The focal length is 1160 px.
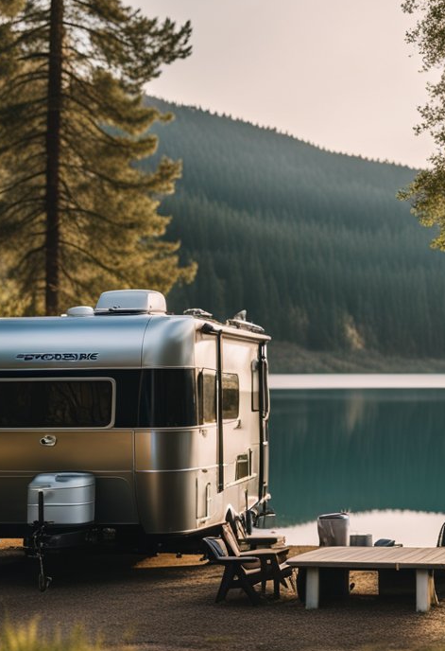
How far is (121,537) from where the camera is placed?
40.9 feet

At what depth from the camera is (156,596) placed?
39.0 feet

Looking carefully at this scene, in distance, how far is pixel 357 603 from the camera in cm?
1150

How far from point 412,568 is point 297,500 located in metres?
22.3

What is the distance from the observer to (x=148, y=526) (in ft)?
40.3

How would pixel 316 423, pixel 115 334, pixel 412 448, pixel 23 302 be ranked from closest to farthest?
pixel 115 334 < pixel 23 302 < pixel 412 448 < pixel 316 423

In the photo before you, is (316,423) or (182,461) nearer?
(182,461)

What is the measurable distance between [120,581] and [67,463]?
1.63 m

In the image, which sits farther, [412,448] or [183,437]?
[412,448]

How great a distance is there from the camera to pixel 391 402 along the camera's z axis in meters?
79.3

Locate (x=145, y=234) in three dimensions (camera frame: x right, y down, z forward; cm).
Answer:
(-158, -188, 2385)

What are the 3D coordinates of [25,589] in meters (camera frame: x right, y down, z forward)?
(-2.05, 2.76, 12.34)

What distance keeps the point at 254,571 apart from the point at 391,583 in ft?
4.72

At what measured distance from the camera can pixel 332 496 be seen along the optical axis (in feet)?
114

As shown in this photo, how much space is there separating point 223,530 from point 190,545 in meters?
0.66

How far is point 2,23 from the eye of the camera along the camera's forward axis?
2186 centimetres

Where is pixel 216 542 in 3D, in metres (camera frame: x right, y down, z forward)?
(-0.05, 2.15, 11.66)

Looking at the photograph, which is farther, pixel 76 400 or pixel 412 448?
pixel 412 448

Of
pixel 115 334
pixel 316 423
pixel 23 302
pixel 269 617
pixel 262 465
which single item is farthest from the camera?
pixel 316 423

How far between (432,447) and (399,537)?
2613cm

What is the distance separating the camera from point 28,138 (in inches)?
882

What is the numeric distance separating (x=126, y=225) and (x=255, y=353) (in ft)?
26.1

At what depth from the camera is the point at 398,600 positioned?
453 inches
